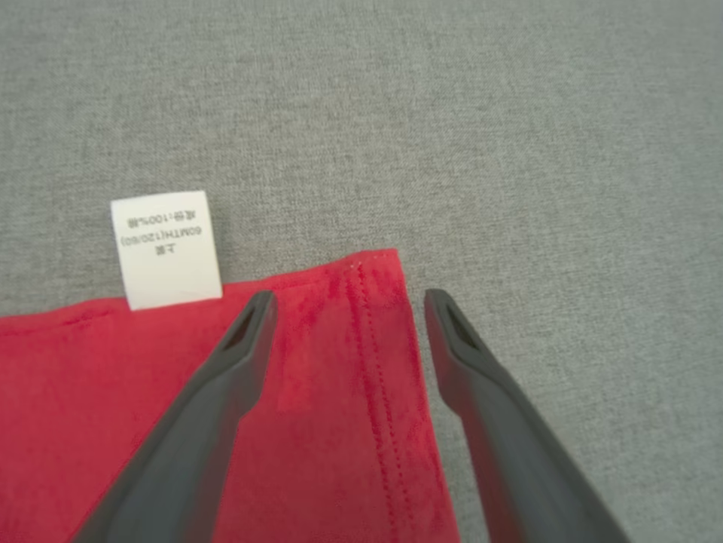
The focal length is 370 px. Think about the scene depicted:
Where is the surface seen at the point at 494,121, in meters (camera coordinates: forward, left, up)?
(0.156, -0.054, 0.062)

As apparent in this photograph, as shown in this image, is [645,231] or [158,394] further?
[645,231]

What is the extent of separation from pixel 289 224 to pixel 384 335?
0.049 meters

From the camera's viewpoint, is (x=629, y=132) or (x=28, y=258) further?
(x=629, y=132)

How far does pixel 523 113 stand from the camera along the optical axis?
0.160 meters

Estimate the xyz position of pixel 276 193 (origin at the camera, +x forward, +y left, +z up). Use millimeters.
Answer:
(130, 30, 28)

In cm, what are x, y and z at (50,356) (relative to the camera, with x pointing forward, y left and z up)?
(10.3, 9.2, -2.5)

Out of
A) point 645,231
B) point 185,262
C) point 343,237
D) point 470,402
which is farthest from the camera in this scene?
point 645,231

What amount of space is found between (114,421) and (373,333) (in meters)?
0.081

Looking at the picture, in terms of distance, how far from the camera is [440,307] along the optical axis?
0.322 ft

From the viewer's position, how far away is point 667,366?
146mm

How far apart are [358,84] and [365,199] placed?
5.1cm

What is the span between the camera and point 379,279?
0.125 m

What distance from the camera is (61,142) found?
12.1 centimetres

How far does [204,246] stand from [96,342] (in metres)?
0.044

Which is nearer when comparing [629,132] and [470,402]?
[470,402]

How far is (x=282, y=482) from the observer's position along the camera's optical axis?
0.106 m

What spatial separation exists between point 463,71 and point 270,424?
0.514ft

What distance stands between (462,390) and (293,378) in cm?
5.5

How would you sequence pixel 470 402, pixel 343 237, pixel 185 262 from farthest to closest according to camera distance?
pixel 343 237 → pixel 185 262 → pixel 470 402

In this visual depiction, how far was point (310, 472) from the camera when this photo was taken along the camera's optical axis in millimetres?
107

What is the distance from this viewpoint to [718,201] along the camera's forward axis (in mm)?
173

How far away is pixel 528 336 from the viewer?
0.446ft
